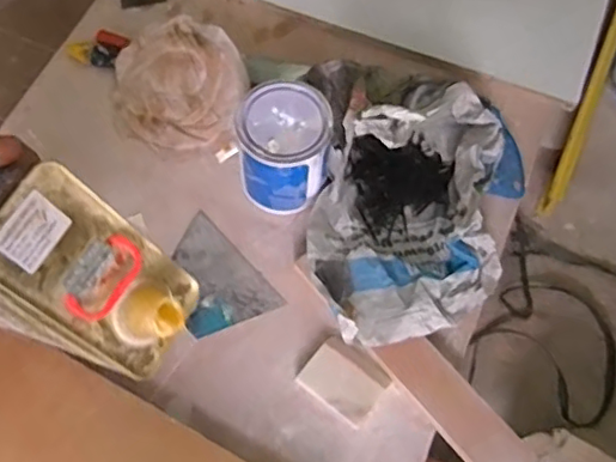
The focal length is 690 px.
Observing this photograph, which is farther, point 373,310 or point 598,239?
point 598,239

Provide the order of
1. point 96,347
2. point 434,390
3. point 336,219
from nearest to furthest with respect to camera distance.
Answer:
point 96,347 → point 434,390 → point 336,219

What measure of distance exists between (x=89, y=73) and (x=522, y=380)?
2.252 ft

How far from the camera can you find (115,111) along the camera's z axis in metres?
0.839

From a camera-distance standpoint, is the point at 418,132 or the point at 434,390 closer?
the point at 434,390

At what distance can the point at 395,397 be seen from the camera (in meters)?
0.715

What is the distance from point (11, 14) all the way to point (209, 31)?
1.041 m

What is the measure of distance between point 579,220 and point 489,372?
28.4cm

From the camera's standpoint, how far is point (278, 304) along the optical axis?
2.469ft

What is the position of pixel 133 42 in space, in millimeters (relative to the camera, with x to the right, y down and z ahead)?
(-214, -231, 831)

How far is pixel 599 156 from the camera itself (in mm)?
1086

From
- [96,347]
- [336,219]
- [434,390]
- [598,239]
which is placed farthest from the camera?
[598,239]

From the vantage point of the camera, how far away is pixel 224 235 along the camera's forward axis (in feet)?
2.598

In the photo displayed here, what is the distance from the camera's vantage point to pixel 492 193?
31.95 inches

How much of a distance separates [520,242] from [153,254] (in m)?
0.653

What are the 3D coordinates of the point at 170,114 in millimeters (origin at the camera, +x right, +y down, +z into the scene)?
(-165, -140, 816)

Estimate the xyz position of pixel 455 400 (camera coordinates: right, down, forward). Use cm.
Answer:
(14.7, 16.9, 69.0)

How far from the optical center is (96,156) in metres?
0.823

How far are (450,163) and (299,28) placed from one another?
0.897 feet

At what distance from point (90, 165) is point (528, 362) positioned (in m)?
0.622

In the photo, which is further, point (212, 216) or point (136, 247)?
point (212, 216)

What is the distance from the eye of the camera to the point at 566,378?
909 millimetres

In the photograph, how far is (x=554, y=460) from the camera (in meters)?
0.776
